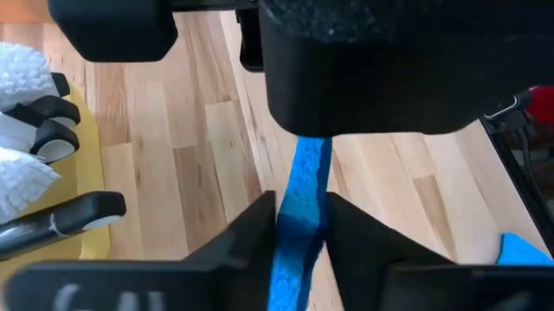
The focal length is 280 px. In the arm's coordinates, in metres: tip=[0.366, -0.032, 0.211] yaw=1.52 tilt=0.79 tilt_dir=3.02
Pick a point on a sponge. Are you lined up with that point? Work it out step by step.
Sponge: pixel (302, 207)
Where the gripper would land if it went straight down: (304, 206)
Offset right in the image ~ -0.003 m
Offset up in the image ~ -0.003 m
Image right, in the arm's axes = (cos(yaw), sin(yaw)) = (cos(1.52), sin(1.52)) = (0.051, 0.999)
Image up, in the arm's axes = (-sin(yaw), cos(yaw)) = (-0.999, 0.051)
Move = offset right * image right + offset up * image up = -0.003 * (0.051, 0.999) + (-0.003) * (-0.999, 0.051) = (0.003, -0.003) m
New position = tip + move = (0.366, -0.032) + (0.003, -0.003) = (0.369, -0.035) m
Length of the move = sqrt(0.003**2 + (-0.003)**2) = 0.004 m
Lined up (within 0.02 m)? 0.004 < 0.02, so yes
